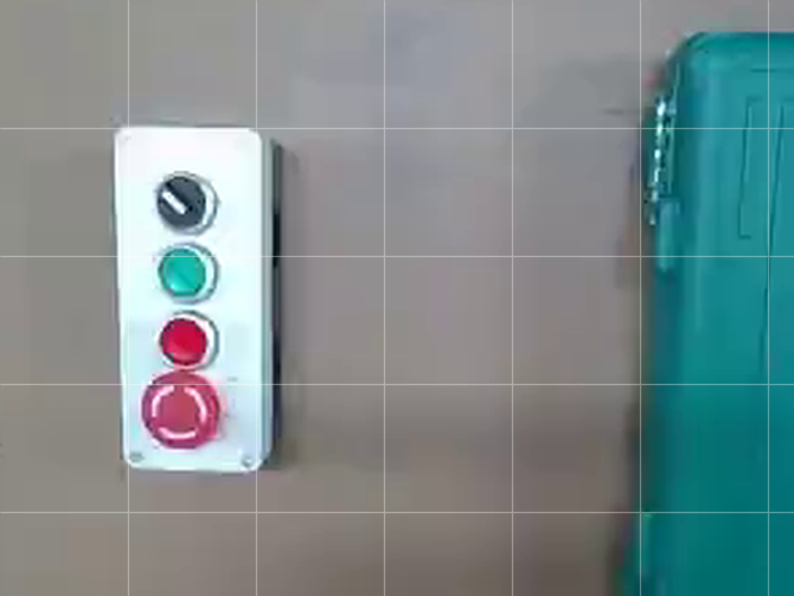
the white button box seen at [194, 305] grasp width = 3.0 inches
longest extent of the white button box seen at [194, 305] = 6.6 inches
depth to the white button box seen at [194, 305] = 20.0 inches
